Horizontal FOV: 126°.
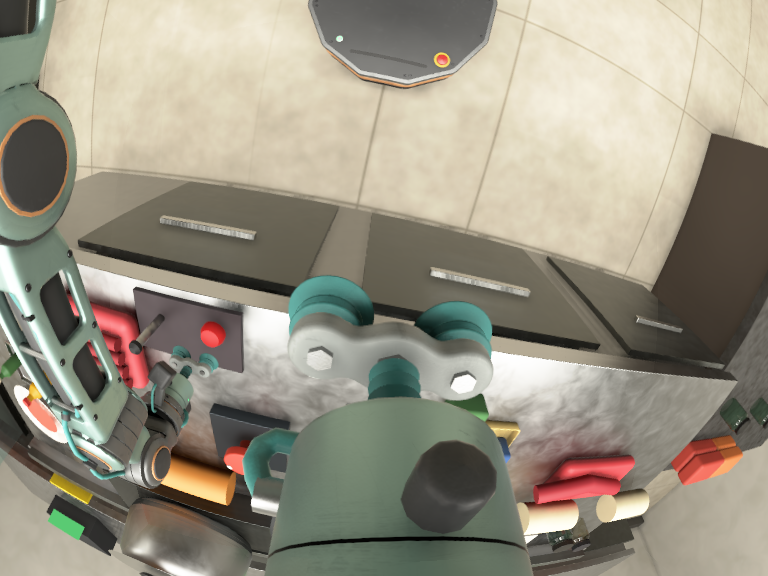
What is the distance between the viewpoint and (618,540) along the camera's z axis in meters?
1.602

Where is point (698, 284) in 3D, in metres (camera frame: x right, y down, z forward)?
(1.490, -0.017, 1.182)

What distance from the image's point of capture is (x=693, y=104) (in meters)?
1.032

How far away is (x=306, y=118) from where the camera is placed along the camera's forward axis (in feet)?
3.856

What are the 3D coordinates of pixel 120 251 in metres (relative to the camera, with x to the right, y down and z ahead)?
(-0.597, -0.083, 0.632)

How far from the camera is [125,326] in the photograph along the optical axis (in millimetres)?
508

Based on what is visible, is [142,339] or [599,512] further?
[599,512]

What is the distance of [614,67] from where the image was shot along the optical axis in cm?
101.7

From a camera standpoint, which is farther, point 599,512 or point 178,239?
point 599,512

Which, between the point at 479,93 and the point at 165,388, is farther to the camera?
the point at 479,93

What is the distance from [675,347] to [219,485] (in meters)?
1.382

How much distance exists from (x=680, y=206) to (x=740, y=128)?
2.241 ft

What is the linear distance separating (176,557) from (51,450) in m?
0.886

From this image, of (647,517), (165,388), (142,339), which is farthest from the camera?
(647,517)

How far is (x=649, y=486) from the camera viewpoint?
271.7cm

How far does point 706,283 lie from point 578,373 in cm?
124.6

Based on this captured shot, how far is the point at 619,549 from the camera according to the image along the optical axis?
1543 mm

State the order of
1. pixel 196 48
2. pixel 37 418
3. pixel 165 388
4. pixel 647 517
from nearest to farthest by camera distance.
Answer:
pixel 165 388 < pixel 37 418 < pixel 196 48 < pixel 647 517

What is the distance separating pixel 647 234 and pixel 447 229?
3.506 feet

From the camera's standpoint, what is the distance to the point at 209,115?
1150mm

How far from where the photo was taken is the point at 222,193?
1091 millimetres

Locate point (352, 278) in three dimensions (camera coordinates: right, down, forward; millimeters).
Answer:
(-72, -22, 799)

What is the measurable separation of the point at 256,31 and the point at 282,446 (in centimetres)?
143.4
